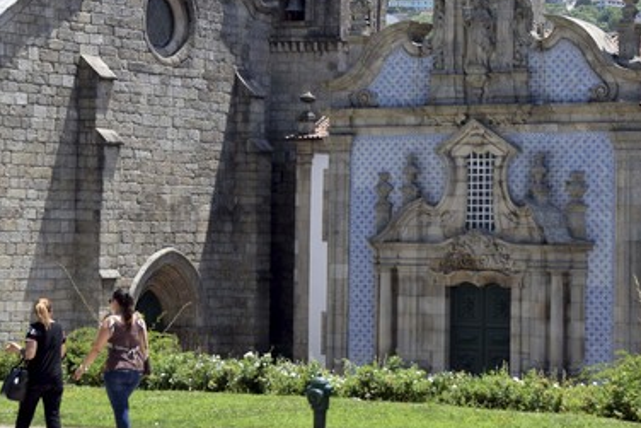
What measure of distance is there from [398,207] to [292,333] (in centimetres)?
698

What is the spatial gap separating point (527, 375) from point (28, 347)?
9.24 meters

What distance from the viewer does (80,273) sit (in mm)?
38644

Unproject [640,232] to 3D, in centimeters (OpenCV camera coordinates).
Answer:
(595, 35, 3524)

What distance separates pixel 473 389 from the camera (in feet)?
82.1

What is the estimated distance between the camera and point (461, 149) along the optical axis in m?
37.1

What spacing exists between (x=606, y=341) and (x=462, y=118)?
527 cm

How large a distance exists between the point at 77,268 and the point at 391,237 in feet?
21.1

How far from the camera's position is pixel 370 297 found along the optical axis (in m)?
38.0

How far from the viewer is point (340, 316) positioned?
38320 millimetres

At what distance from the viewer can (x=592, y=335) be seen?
116 feet

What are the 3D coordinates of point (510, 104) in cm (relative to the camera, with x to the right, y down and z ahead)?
(366, -210, 3652)

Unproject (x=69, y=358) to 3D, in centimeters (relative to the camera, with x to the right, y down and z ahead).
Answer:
(-373, 215, 2853)

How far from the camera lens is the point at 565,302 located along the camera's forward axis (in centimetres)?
3575

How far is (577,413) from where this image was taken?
77.9 feet

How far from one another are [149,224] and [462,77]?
24.8ft

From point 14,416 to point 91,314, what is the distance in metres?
15.3

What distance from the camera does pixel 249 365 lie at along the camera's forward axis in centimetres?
2701
